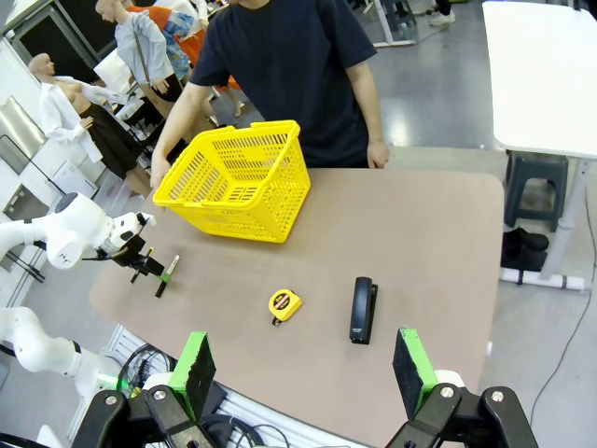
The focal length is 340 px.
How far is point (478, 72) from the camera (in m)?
2.309
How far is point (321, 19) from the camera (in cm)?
73.7
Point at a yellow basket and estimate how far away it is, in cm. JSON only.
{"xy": [239, 184], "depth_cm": 100.1}
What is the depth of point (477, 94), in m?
2.164
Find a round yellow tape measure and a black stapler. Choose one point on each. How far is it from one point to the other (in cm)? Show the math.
Round yellow tape measure: pixel (284, 302), depth: about 67.8 cm
Black stapler: pixel (366, 291), depth: about 58.7 cm
Offset in the image plane: about 15.2 cm
Depth offset = 67.8 - 58.7 = 9.1 cm
Straight-line distance = sqrt(offset in the image plane^2 + depth offset^2) = sqrt(15.2^2 + 9.1^2) = 17.7 cm
